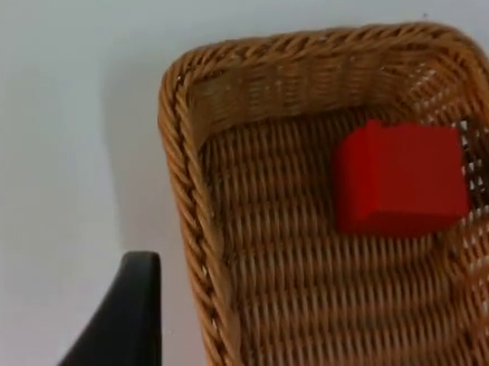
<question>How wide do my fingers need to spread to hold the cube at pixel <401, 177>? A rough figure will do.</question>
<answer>7 cm.</answer>
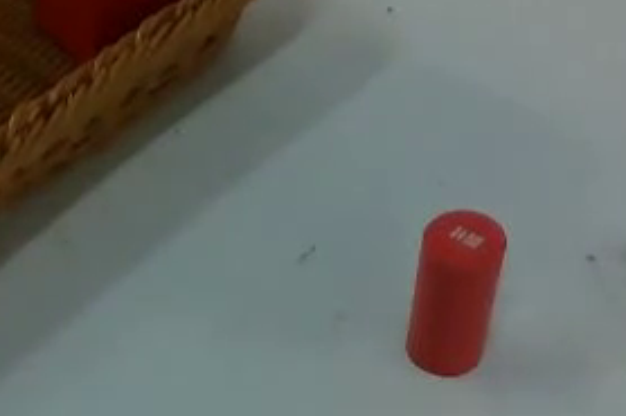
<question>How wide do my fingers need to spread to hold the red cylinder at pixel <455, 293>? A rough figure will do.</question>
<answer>3 cm.</answer>
